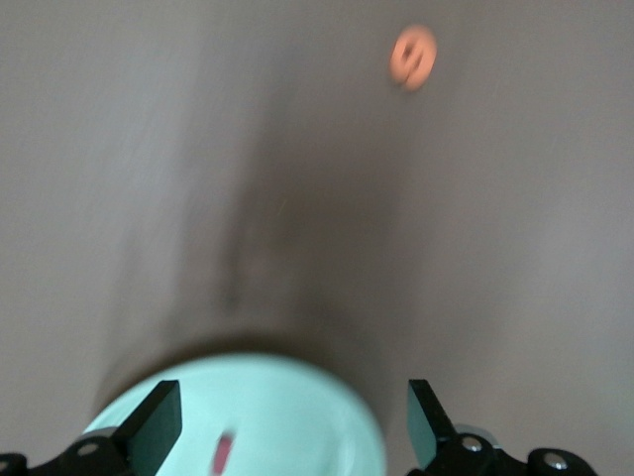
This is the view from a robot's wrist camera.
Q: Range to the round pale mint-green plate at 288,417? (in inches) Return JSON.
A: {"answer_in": 9.7}
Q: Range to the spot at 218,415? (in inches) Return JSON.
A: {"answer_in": 9.4}
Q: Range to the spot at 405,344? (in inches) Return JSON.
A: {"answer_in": 10.4}
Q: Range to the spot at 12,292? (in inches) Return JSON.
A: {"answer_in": 8.1}
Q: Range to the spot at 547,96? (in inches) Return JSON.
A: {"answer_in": 9.7}
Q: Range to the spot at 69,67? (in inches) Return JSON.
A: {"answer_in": 7.4}
